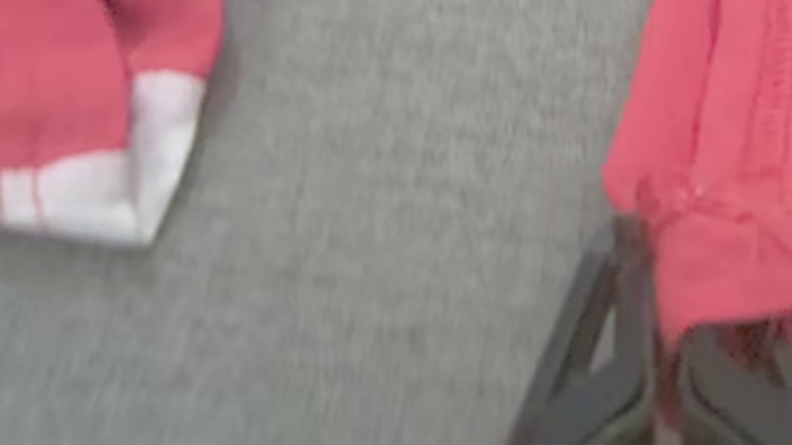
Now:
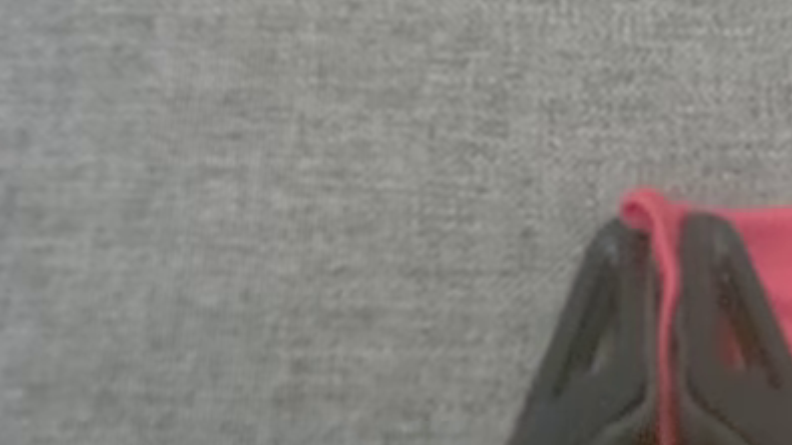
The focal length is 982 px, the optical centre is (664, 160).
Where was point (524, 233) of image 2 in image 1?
out of view
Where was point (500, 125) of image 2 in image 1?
out of view
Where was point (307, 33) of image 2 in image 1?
out of view
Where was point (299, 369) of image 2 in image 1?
out of view
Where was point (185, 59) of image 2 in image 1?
out of view
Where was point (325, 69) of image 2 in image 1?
out of view
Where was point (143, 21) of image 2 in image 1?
out of view
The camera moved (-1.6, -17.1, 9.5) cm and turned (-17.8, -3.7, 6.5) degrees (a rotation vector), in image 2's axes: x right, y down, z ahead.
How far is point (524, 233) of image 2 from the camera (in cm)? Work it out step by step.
In image 1: out of view, so can't triangulate
Depth by eye: about 10.0 cm
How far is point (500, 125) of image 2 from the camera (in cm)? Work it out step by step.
In image 1: out of view, so can't triangulate
Depth by eye: about 10.3 cm
